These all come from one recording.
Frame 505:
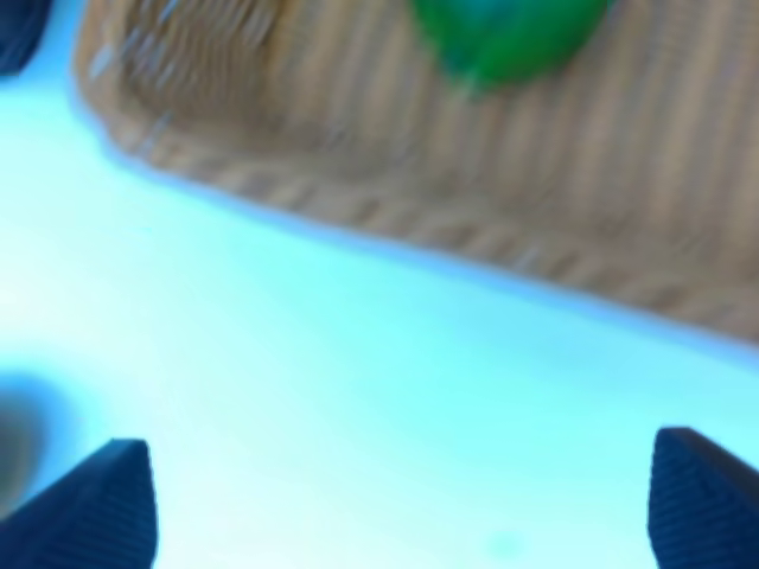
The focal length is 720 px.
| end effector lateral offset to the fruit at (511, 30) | right by 4 cm |
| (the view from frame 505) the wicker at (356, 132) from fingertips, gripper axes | left by 1 cm; up by 2 cm; forward by 17 cm |
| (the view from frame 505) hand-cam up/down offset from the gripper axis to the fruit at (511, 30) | up by 6 cm |
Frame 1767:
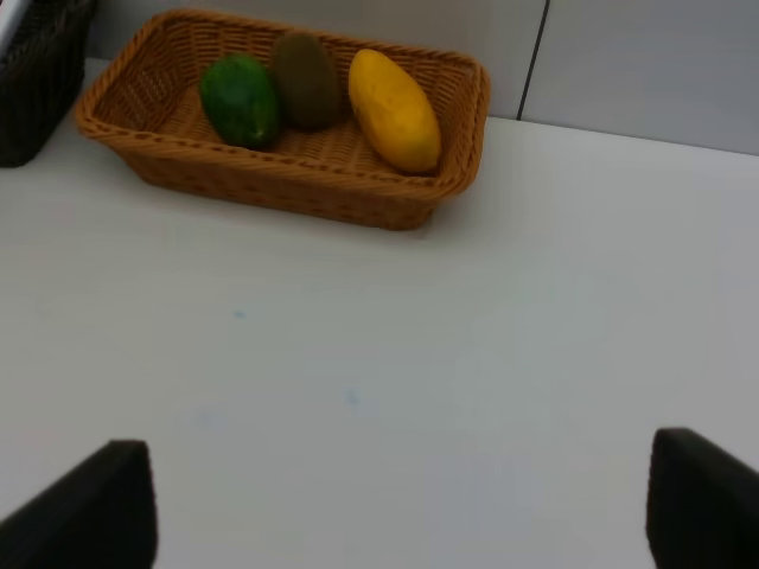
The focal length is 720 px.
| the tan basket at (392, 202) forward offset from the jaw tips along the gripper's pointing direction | 41 cm |
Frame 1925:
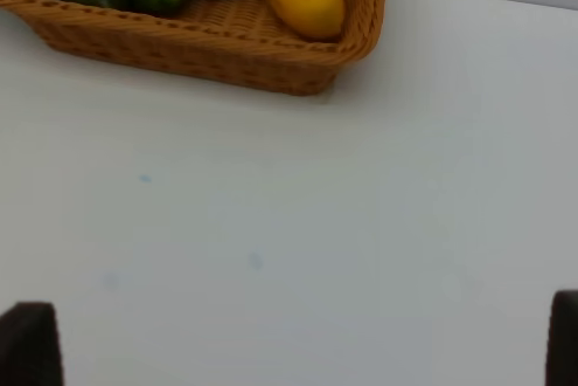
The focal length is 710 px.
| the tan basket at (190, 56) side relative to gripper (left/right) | left |
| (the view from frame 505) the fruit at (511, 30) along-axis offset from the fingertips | 14 cm |
